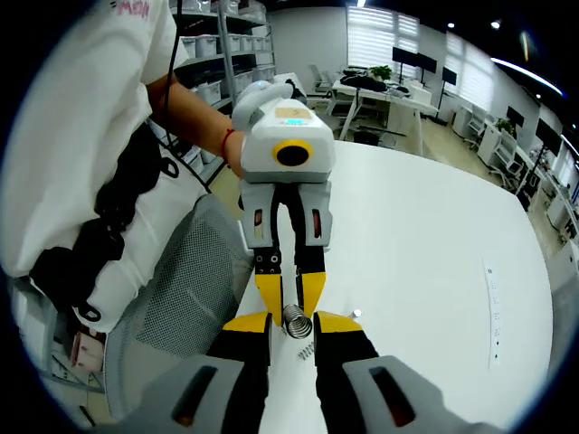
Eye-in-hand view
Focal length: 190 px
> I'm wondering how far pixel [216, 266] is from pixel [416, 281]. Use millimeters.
Around 390 millimeters, point to point.
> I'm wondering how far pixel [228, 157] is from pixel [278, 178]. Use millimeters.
Around 96 millimeters, point to point.
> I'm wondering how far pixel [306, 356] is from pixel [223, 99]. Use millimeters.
Around 2298 millimeters, point to point.
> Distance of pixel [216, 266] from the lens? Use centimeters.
32.4 centimeters, roughly.
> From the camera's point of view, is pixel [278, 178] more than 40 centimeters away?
nope
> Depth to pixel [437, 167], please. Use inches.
Around 22.1 inches.
